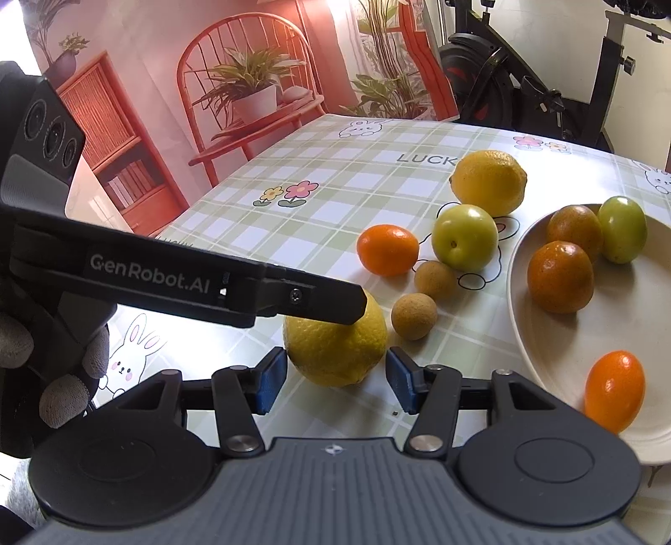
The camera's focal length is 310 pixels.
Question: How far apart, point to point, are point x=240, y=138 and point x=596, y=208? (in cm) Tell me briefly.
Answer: The distance separating point x=240, y=138 and point x=596, y=208 is roughly 85.4 cm.

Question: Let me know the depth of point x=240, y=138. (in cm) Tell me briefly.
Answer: Seen from the camera, point x=240, y=138 lies at a depth of 80.2 cm.

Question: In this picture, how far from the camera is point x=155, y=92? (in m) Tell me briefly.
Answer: The camera sees point x=155, y=92 at a depth of 0.612 m.

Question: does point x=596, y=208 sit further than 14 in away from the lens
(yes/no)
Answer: No

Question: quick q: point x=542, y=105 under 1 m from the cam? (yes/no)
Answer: Yes

